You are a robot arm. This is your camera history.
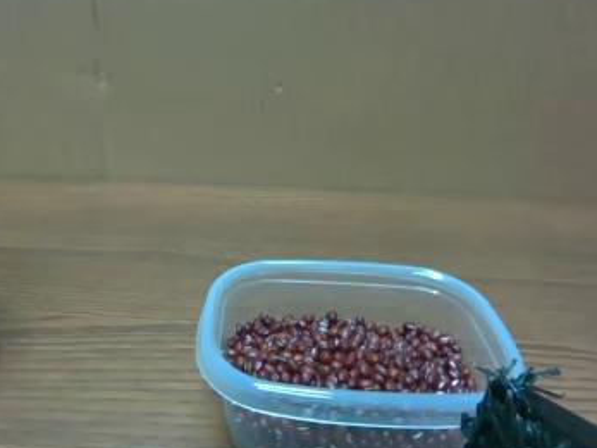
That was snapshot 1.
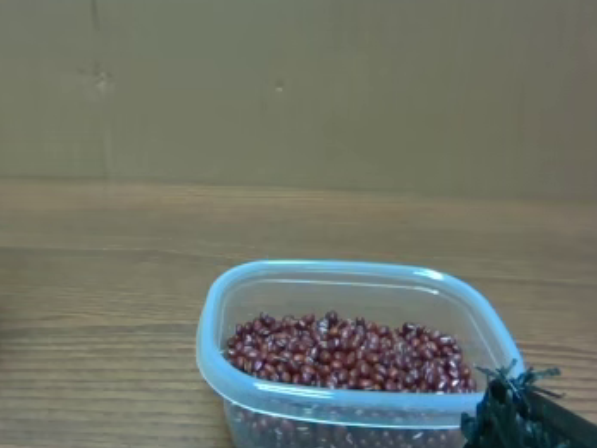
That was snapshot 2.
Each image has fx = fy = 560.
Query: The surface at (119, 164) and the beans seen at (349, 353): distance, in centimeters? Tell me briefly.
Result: Somewhere around 39.9 centimetres.
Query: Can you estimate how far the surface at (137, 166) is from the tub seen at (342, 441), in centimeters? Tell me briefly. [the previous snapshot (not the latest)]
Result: It's about 43.3 centimetres.
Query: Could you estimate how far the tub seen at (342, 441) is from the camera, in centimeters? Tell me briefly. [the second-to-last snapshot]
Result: Roughly 27.5 centimetres from the viewpoint.
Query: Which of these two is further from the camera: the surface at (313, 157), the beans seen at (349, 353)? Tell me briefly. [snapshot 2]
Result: the surface at (313, 157)
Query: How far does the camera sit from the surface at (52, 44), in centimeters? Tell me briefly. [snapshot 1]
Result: Depth: 55.1 centimetres.
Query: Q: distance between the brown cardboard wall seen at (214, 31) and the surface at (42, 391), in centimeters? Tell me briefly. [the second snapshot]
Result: It's about 38.3 centimetres.
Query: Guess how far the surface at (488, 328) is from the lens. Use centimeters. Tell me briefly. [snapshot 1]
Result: I'd say 32.0 centimetres.
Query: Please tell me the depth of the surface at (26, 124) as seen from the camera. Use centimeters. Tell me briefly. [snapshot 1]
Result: 58.9 centimetres.
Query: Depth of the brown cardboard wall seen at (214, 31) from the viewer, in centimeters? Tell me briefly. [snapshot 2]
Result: 55.7 centimetres, roughly.
